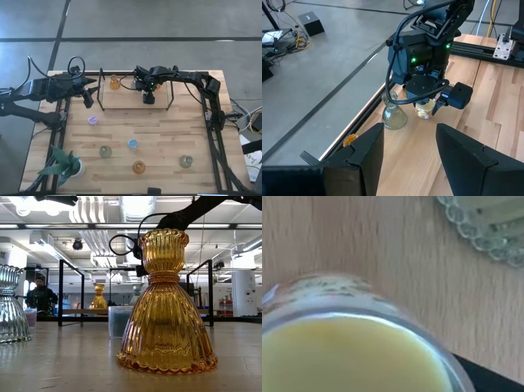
Which is at a greater distance from the camera, pixel column 403, row 201 or pixel column 416, row 352? pixel column 403, row 201
Which is at a greater distance from the camera, pixel column 395, row 330 or pixel column 491, row 283? pixel column 491, row 283
Let me know the depth of pixel column 491, row 211. [inches] approx. 4.5 inches
If you stretched a string from pixel column 443, row 297 straight to pixel column 491, row 283, how long would it be in inches? approx. 0.6 inches
At what distance from the camera does pixel column 443, row 297 appear in inches? approx. 5.0 inches
